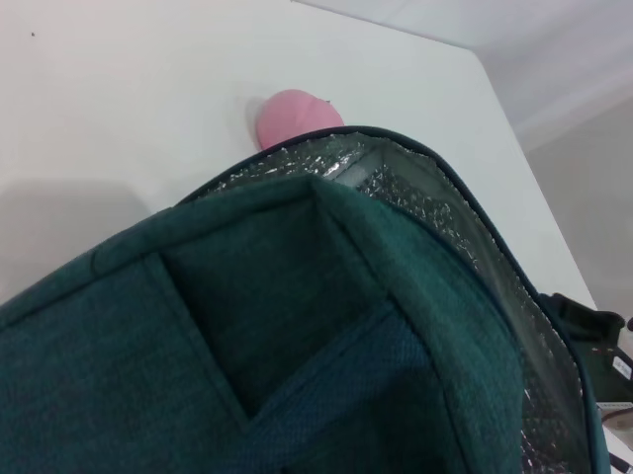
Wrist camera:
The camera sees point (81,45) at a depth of 37 cm.
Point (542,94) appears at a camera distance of 108 cm.
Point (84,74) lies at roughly 36 cm from the camera.
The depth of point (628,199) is 140 cm.
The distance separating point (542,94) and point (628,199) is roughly 48 cm.
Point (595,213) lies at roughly 145 cm from the camera.
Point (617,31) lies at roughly 91 cm from the camera.
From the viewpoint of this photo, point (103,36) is 38 cm away.
